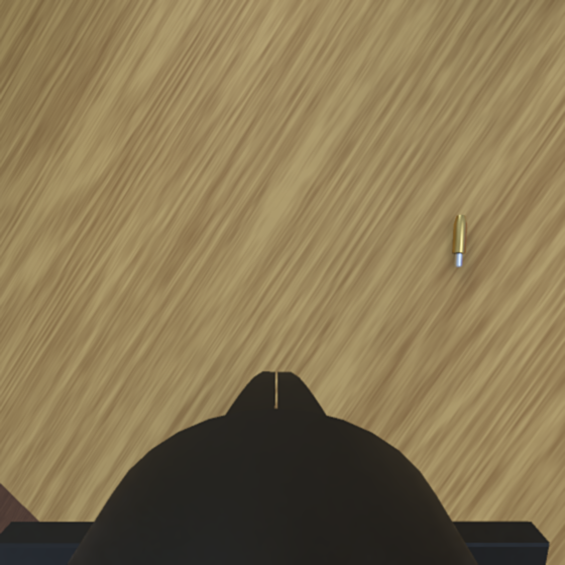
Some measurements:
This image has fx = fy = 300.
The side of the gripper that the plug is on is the right.
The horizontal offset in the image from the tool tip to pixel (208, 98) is 6.4cm to the left.
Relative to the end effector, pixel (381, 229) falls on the right.
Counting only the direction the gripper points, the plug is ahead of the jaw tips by 9.5cm.
